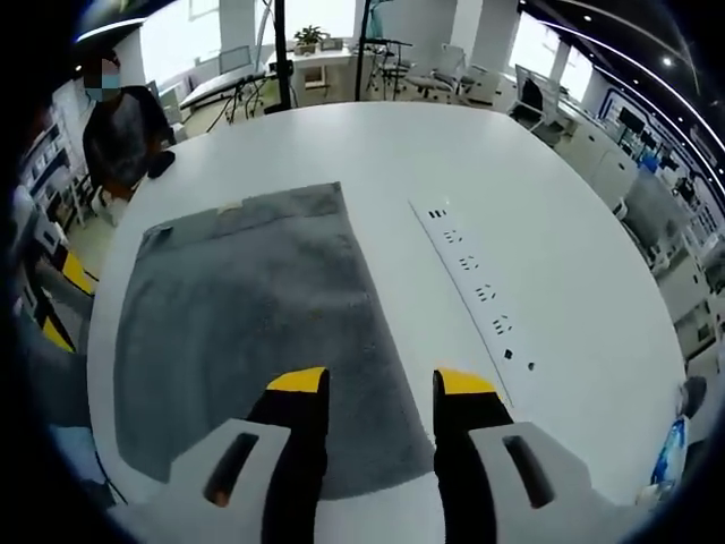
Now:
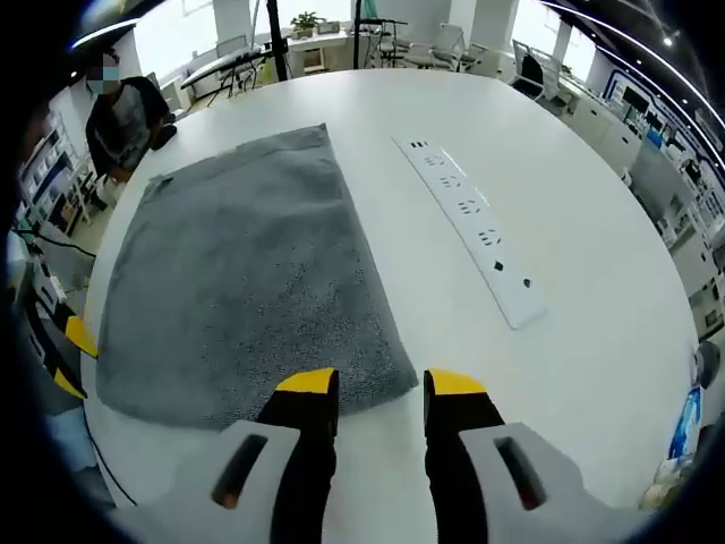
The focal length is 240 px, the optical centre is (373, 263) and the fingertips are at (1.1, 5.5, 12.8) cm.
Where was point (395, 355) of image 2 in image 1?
[416, 443]
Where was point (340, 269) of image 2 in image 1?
[367, 374]
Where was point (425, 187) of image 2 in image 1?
[444, 271]
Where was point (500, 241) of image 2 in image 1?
[511, 329]
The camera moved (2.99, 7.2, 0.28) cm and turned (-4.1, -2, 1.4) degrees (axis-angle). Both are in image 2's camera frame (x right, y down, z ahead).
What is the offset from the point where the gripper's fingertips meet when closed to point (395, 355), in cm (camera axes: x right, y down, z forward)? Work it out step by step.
Same point in image 1: (416, 443)
Lens distortion: too large to triangulate
Depth by eye ≈ 16.1 cm
Right of the camera ≈ 1.6 cm
Down from the camera ≈ 6.5 cm
Offset = (right, down, depth) - fingertips = (1.6, 6.5, 16.1) - (1.1, 5.5, 12.8) = (0.5, 1.0, 3.3) cm
If I closed now, would that point be between the fingertips? no
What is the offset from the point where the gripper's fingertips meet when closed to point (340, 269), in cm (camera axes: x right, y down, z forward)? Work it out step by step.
Same point in image 1: (367, 374)
Lens distortion: too large to triangulate
Depth by eye ≈ 19.7 cm
Right of the camera = (x - centre x) * depth / focal length = (340 - 373) * 19.7 / 240 = -2.7 cm
Down from the camera = (y - centre y) * depth / focal length = (269 - 263) * 19.7 / 240 = 0.5 cm
Offset = (right, down, depth) - fingertips = (-2.7, 0.5, 19.7) - (1.1, 5.5, 12.8) = (-3.8, -5.0, 6.9) cm
If I closed now, would that point be between the fingertips? no
